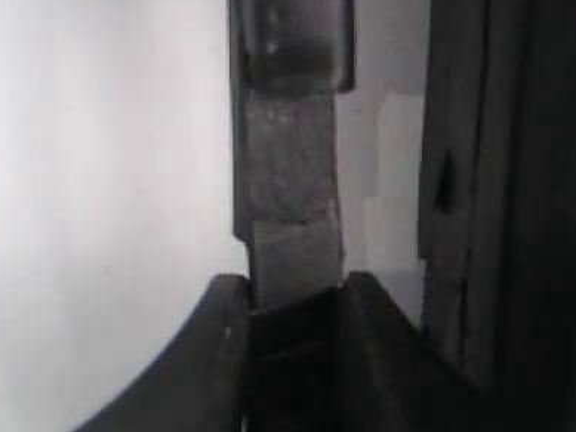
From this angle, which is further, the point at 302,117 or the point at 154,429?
the point at 302,117

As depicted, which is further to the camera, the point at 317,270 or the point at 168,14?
the point at 168,14

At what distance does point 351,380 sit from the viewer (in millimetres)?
99

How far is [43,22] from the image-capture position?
0.519 ft

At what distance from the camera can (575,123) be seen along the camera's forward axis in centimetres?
9.4

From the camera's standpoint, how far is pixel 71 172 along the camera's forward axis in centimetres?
17.1

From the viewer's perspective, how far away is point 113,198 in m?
0.175

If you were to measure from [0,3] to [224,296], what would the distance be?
0.302 feet

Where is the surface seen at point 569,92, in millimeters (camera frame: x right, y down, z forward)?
(36, -16, 94)

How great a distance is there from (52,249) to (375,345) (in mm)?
108

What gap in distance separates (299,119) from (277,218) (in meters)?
0.015

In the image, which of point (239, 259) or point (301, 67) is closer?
point (301, 67)

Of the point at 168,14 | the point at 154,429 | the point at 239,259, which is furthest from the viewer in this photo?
the point at 239,259

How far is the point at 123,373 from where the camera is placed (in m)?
0.193

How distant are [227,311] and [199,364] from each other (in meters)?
0.016

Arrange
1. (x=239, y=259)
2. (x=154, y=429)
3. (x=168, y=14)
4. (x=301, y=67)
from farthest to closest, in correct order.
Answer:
(x=239, y=259) > (x=168, y=14) > (x=301, y=67) > (x=154, y=429)

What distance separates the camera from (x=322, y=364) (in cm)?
11.2

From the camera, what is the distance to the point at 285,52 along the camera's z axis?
0.092 metres

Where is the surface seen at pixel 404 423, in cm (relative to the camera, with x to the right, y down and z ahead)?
(1.2, 2.1, 7.6)

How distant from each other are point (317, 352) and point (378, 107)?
0.079 metres

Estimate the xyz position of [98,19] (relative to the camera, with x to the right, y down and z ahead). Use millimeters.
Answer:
(-42, -43, 159)

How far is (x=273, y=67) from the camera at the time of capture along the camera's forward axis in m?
0.093

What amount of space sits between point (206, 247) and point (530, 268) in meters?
0.095
